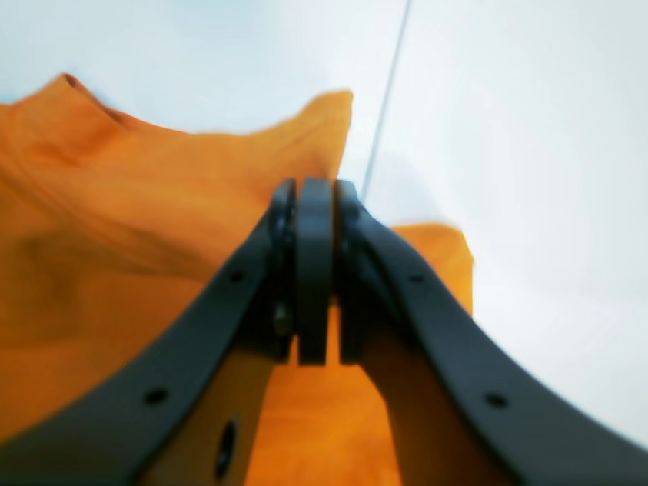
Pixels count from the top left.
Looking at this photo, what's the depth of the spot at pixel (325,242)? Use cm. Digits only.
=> 8.8
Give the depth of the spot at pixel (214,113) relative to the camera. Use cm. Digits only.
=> 16.8
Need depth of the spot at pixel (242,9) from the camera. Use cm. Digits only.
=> 16.6
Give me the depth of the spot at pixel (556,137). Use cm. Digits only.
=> 17.1
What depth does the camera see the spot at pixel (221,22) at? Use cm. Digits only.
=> 16.6
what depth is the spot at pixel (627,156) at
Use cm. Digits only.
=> 17.2
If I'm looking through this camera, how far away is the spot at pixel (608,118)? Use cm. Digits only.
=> 17.1
